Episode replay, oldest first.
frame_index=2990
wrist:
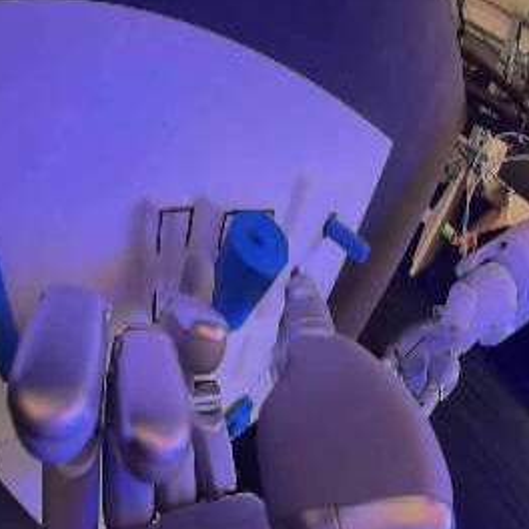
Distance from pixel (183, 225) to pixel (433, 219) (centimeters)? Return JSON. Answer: {"estimate_cm": 182.5}
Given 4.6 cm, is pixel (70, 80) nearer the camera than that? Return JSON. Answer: {"estimate": false}
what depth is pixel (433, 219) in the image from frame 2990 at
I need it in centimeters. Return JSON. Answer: {"estimate_cm": 156.0}
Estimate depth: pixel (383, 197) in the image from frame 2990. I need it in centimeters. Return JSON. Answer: {"estimate_cm": 35.9}
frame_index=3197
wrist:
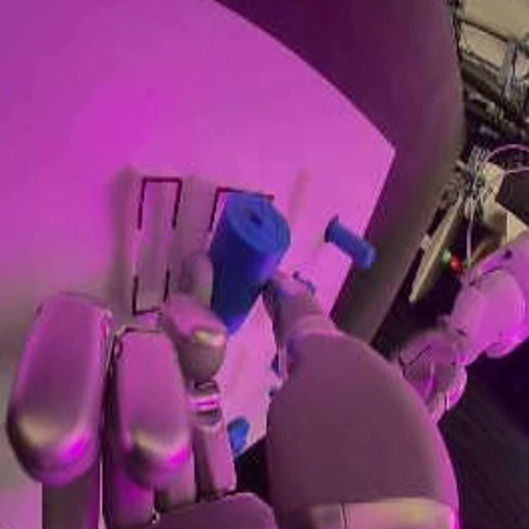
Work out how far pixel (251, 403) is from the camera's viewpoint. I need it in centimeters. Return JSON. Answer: {"estimate_cm": 29.4}
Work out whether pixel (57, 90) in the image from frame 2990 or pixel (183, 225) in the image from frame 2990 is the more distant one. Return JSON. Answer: {"estimate": "pixel (183, 225) in the image from frame 2990"}
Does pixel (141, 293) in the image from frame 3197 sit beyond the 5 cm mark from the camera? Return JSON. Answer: {"estimate": true}
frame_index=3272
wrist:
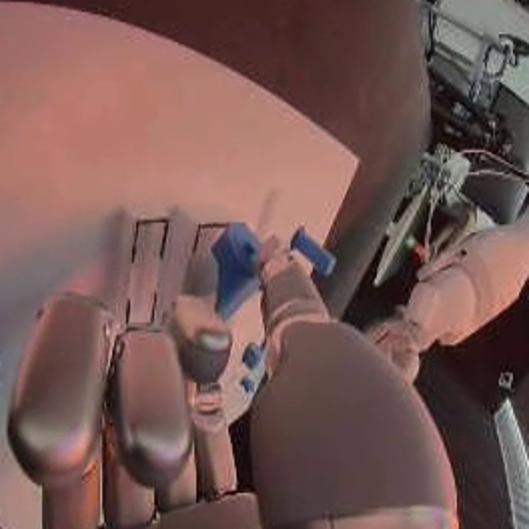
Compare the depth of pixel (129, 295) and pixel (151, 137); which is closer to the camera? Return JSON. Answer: {"estimate": "pixel (151, 137)"}
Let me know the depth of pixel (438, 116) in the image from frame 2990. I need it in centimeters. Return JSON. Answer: {"estimate_cm": 39.2}
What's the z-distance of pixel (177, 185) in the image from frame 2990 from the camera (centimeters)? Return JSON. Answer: {"estimate_cm": 13.0}
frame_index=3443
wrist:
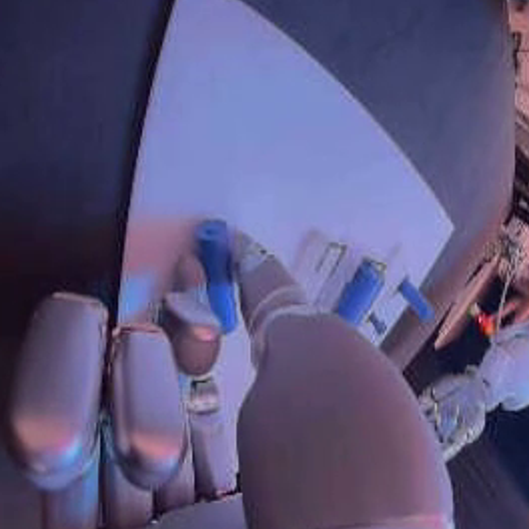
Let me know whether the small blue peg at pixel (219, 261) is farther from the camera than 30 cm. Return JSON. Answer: {"estimate": false}
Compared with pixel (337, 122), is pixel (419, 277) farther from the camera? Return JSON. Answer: {"estimate": true}
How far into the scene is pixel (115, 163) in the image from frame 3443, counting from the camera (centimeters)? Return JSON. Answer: {"estimate_cm": 9.2}
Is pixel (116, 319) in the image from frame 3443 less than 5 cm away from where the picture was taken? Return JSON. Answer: {"estimate": false}
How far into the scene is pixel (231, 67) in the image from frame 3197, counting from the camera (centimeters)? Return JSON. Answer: {"estimate_cm": 12.1}
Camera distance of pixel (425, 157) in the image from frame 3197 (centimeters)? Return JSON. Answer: {"estimate_cm": 39.1}
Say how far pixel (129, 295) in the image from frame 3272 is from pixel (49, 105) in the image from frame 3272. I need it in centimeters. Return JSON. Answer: {"estimate_cm": 8.7}
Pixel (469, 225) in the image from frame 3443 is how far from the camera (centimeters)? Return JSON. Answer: {"estimate_cm": 39.2}
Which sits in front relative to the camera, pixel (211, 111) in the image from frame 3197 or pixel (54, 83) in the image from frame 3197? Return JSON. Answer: {"estimate": "pixel (54, 83) in the image from frame 3197"}
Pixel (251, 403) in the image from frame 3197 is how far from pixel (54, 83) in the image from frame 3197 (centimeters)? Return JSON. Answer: {"estimate_cm": 29.4}
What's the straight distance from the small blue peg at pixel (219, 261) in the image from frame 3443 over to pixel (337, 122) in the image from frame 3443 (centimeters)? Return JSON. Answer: {"estimate_cm": 8.7}
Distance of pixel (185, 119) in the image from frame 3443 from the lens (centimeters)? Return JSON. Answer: {"estimate_cm": 9.7}
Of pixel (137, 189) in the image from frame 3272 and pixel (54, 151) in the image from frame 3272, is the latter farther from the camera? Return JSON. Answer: {"estimate": false}
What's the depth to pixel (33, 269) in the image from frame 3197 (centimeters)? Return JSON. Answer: {"estimate_cm": 8.6}
